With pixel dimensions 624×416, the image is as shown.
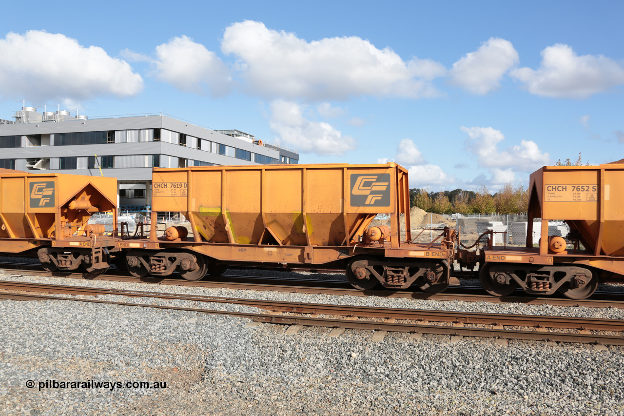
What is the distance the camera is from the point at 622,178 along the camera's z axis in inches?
353

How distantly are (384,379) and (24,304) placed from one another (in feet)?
27.8

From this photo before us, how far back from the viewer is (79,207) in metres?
13.1

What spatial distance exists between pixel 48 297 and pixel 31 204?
4785mm

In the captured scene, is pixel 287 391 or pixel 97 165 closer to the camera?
pixel 287 391

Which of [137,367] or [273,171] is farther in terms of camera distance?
[273,171]

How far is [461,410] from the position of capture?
464cm

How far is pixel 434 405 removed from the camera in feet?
15.7

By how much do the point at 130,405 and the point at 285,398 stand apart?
1.90 metres

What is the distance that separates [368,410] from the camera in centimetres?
467

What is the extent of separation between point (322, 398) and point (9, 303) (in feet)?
27.3

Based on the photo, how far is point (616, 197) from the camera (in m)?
8.99

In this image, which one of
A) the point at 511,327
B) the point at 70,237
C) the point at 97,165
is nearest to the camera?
the point at 511,327

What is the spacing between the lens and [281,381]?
5.47m

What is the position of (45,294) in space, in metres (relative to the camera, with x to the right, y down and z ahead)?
(-7.16, 2.32, 10.46)

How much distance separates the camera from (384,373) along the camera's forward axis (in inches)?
224

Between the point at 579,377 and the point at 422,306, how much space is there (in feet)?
12.5

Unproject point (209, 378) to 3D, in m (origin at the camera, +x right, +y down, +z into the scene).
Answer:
(-1.46, 2.44, 5.58)

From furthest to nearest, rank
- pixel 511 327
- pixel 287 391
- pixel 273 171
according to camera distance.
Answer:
1. pixel 273 171
2. pixel 511 327
3. pixel 287 391

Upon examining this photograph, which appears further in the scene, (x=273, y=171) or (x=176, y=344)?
(x=273, y=171)

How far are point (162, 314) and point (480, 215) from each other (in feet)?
137

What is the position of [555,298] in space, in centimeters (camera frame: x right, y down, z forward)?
(608, 225, 971)

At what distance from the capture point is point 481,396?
16.5 ft
